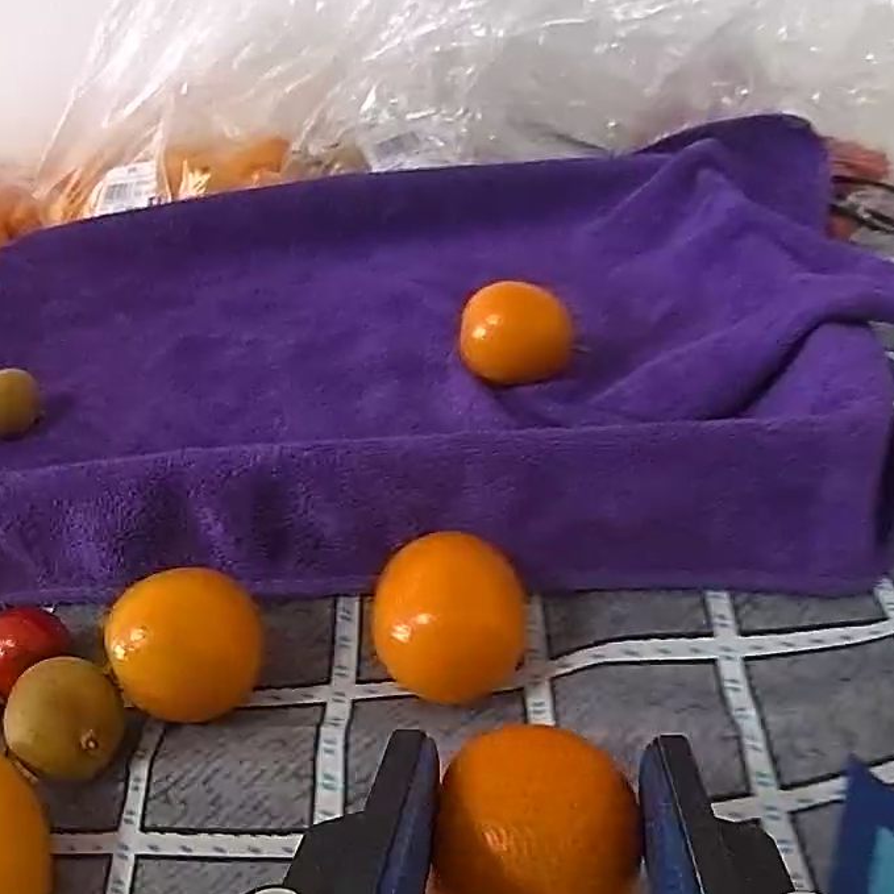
[request] From the camera's view, does putting your hand on the left side of the small orange at pixel (516, 331) and pushing move the small orange at pixel (516, 331) toward the small green fruit at pixel (7, 402)? Format: JSON
[reply] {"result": "no"}
[request] If the arm picks up objects in order from the right of the image to the left, which does it grab first, the small green fruit at pixel (7, 402) or the small orange at pixel (516, 331)? Format: JSON
[reply] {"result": "the small orange"}
[request] If a robot cleared objects in order of distance from the camera, farthest first, would the small green fruit at pixel (7, 402) be cleared before the small red fruit at pixel (24, 644)? Format: JSON
[reply] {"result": "yes"}
